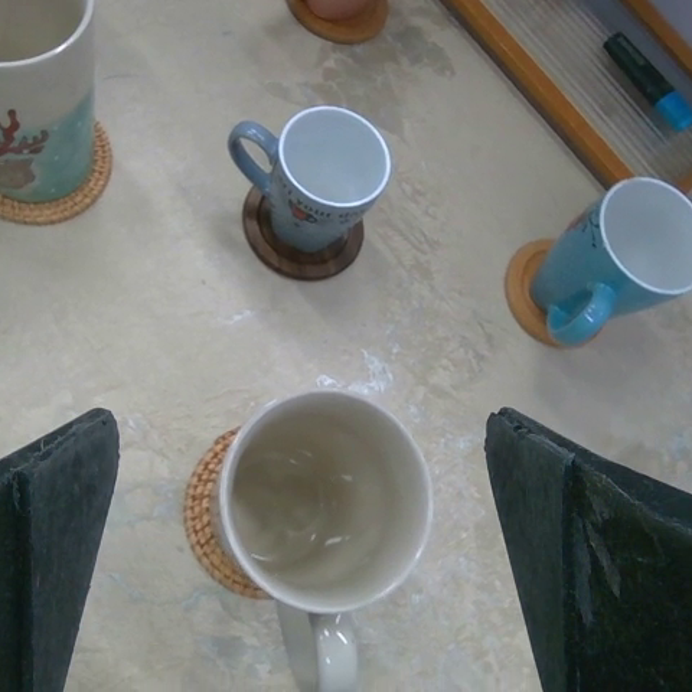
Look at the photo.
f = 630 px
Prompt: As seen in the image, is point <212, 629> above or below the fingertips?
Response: Point <212, 629> appears below the fingertips in the image.

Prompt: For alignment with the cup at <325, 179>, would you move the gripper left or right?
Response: I'm going with right.

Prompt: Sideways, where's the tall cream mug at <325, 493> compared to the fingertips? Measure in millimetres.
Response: Around 12 mm to the right.

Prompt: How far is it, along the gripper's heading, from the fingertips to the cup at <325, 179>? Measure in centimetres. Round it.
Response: Roughly 24 cm ahead of the tips.

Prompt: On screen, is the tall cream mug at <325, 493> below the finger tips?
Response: Yes.

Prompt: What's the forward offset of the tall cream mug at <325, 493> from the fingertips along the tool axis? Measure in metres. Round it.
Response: Approx. 0.09 m.

